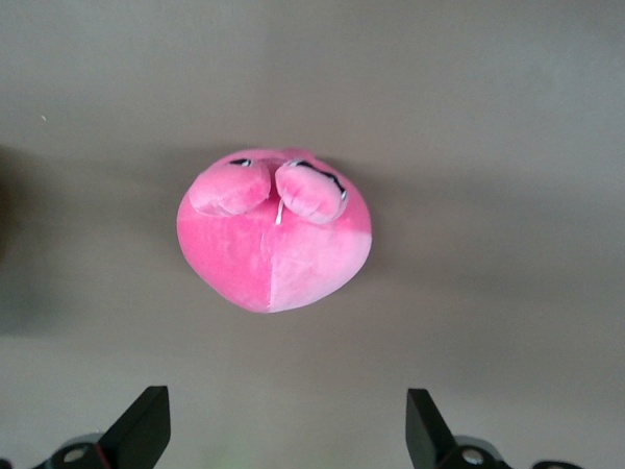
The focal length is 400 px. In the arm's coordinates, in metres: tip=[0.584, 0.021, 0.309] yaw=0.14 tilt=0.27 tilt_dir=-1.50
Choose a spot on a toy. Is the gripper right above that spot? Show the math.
Toy: pixel (276, 229)
Spot straight below the gripper: (307, 241)
Offset right in the picture: about -0.024 m
Offset up in the picture: about 0.014 m
Picture right, in the arm's axes = (cos(yaw), sin(yaw)) = (cos(0.14), sin(0.14)) = (0.990, 0.140)
Picture up, in the arm's axes = (-sin(yaw), cos(yaw)) = (-0.140, 0.990)
Move = offset right * picture right + offset up * picture up = -0.024 * (0.990, 0.140) + 0.014 * (-0.140, 0.990) = (-0.026, 0.011) m
New position = tip + move = (0.584, 0.021) + (-0.026, 0.011) = (0.558, 0.032) m
Distance to move = sqrt((-0.026)^2 + 0.011^2) = 0.028 m
Lined up (within 0.02 m)? 0.028 >= 0.02, so no
